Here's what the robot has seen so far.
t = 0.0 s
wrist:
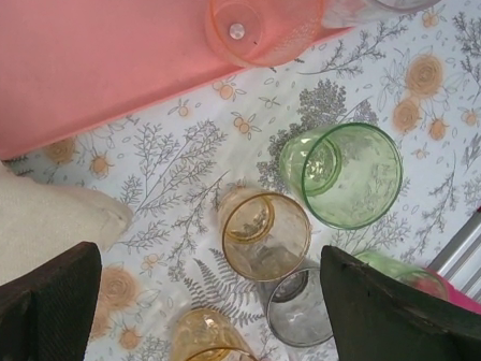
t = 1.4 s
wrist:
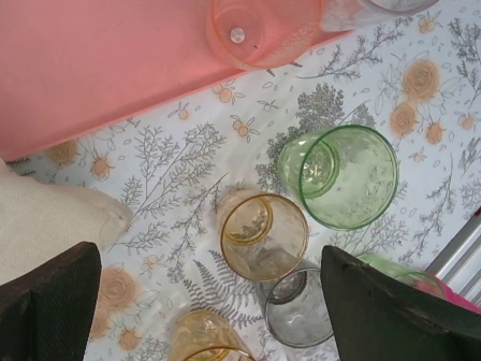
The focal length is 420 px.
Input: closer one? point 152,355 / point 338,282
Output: point 338,282
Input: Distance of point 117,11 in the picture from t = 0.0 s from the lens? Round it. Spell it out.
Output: fourteen inches
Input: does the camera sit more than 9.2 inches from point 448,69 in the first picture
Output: yes
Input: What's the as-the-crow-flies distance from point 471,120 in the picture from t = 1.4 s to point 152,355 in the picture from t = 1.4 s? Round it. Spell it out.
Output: sixteen inches
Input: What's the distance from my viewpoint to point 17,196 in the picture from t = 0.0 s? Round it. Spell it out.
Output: ten inches
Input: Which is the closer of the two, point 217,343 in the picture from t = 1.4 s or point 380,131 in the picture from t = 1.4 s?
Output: point 217,343 in the picture from t = 1.4 s
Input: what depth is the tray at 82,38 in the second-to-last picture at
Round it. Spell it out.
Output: fourteen inches
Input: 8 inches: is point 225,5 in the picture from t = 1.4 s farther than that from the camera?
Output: yes
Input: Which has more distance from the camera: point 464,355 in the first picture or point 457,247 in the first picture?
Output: point 457,247 in the first picture
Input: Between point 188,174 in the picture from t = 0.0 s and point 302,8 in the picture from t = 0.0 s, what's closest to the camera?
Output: point 302,8 in the picture from t = 0.0 s
